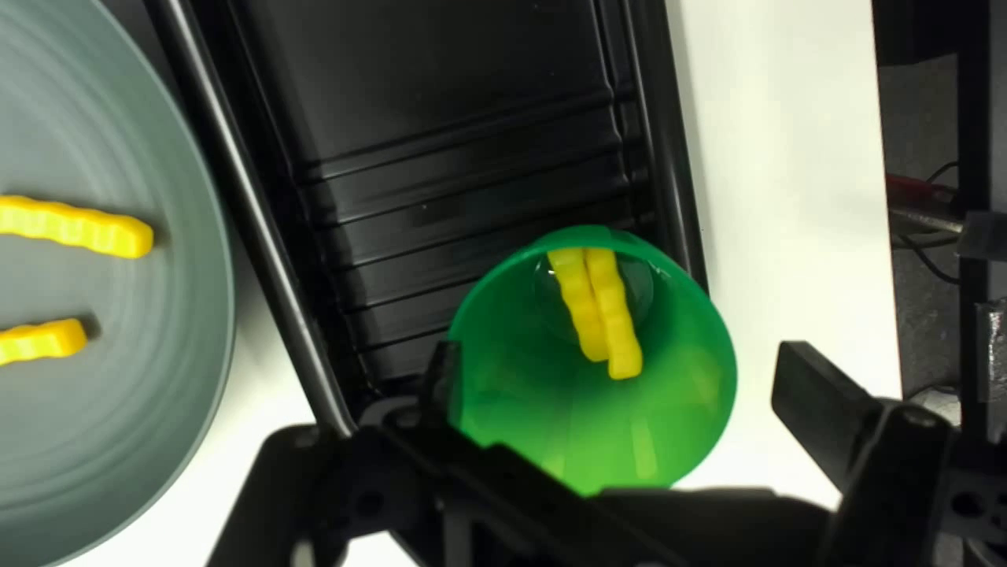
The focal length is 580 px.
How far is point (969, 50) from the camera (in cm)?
21.7
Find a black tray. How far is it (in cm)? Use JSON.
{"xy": [431, 128], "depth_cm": 21.5}
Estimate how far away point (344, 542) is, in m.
0.111
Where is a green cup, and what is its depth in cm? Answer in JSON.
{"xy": [610, 431], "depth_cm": 19.0}
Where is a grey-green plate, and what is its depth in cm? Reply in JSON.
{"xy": [106, 410], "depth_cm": 23.0}
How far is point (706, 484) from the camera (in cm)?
27.4
